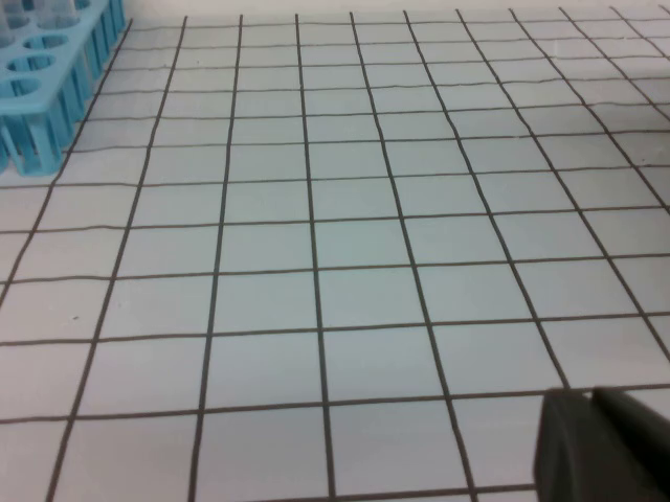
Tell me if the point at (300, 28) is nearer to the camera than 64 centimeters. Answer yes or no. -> yes
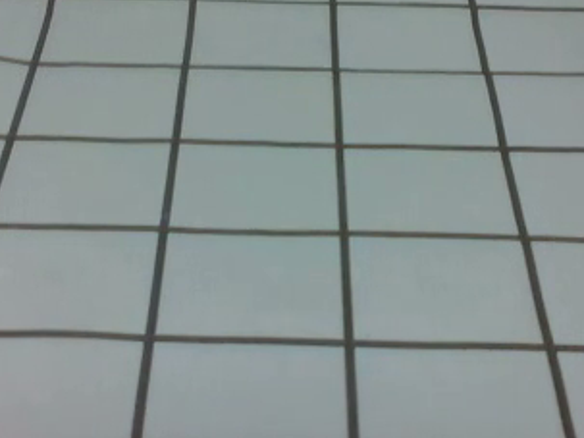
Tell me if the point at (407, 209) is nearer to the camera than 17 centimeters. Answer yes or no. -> no
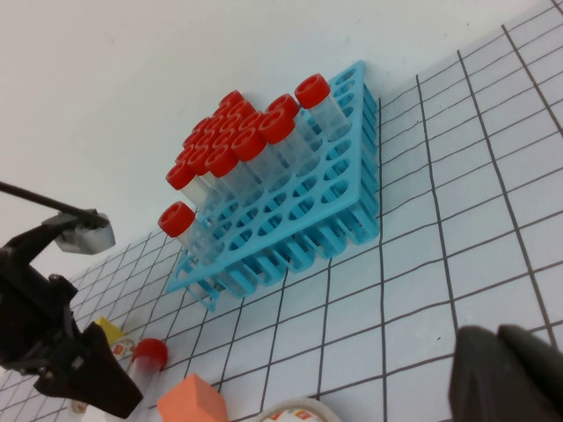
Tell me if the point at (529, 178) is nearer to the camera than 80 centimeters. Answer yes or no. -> yes
